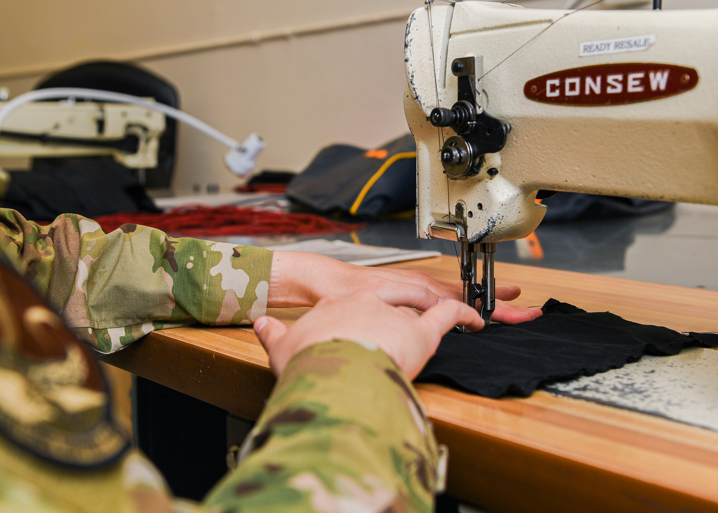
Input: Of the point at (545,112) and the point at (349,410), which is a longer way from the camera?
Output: the point at (545,112)
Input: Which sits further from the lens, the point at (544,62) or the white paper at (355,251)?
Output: the white paper at (355,251)
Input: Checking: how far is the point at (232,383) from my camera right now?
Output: 81.1 centimetres
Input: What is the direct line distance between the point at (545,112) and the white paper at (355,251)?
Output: 45.2 centimetres
